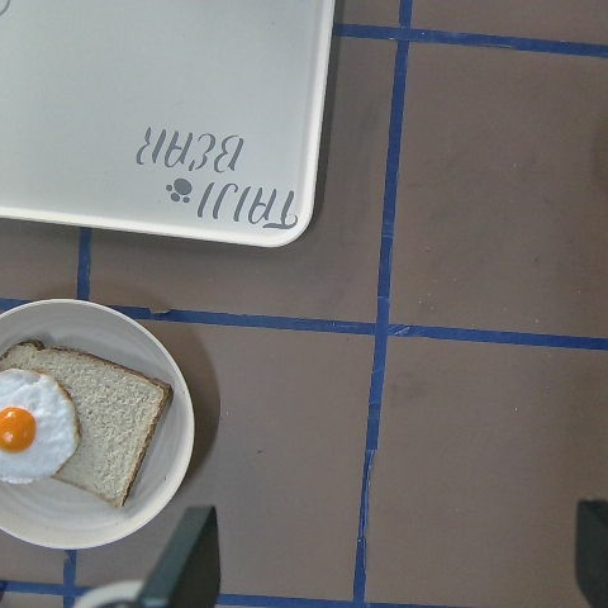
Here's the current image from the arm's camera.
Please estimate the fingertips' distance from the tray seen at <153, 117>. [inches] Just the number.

16.1

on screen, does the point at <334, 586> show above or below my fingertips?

below

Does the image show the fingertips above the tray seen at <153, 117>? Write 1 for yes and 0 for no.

0

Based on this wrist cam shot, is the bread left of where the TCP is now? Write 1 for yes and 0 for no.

1

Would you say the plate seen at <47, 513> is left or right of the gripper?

left

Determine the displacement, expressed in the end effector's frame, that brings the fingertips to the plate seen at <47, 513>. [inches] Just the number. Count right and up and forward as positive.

[-10.3, -5.6, 12.1]

